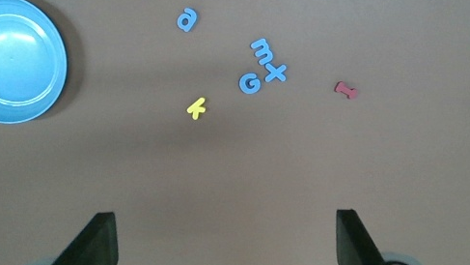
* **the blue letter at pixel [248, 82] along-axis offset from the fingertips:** 41.8 cm
